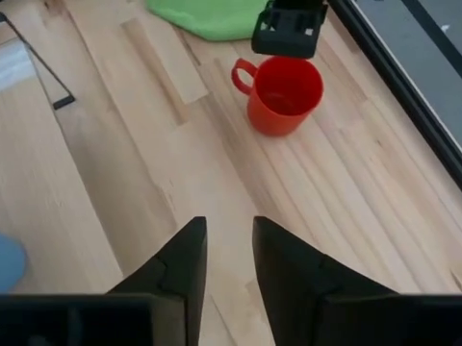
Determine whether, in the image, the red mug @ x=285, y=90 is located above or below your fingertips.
above
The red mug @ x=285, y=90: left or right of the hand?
right
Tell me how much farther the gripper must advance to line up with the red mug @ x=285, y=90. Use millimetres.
370mm
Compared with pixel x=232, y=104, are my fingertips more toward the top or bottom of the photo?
bottom
